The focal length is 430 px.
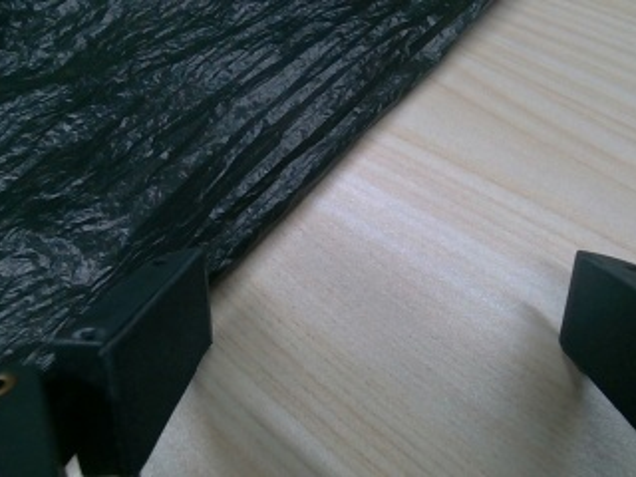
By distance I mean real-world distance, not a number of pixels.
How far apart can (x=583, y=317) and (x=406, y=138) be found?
0.071 m

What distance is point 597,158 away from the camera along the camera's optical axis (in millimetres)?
122

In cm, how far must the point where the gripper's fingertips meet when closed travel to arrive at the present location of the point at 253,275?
3.2

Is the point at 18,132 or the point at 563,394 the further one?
the point at 18,132

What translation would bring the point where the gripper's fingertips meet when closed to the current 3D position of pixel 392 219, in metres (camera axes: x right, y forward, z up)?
(0.005, 0.005, 0.014)

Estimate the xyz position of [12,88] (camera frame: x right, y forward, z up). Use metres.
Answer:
(-0.099, 0.145, 0.049)

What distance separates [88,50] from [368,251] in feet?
0.397

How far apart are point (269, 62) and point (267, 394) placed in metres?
0.106

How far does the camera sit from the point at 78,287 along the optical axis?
105mm

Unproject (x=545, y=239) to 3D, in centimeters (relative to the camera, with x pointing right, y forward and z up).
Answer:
(6.1, 11.3, 0.0)

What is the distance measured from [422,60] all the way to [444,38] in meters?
0.014

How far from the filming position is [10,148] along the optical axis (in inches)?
5.23

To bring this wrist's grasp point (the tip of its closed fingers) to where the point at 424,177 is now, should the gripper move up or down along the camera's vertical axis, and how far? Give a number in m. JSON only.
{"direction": "up", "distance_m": 0.026}

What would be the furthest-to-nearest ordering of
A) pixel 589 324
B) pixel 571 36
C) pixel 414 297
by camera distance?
pixel 571 36, pixel 414 297, pixel 589 324

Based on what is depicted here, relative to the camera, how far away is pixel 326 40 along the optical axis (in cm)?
15.0

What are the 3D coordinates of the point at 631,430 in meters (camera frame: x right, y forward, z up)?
(0.072, 0.094, -0.044)

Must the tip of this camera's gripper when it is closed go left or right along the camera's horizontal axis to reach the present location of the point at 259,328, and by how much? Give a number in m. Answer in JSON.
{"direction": "left", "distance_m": 0.030}

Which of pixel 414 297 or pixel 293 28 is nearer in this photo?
pixel 414 297

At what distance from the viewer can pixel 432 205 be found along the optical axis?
118mm

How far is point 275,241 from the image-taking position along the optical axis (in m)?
0.118

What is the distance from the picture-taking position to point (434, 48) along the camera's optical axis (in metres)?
0.146

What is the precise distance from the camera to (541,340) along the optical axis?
0.103 m

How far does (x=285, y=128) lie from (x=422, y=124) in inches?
1.67

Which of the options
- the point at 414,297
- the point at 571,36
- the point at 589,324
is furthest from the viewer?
the point at 571,36

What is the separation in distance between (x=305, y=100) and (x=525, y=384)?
0.102 meters

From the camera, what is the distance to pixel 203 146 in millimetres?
130
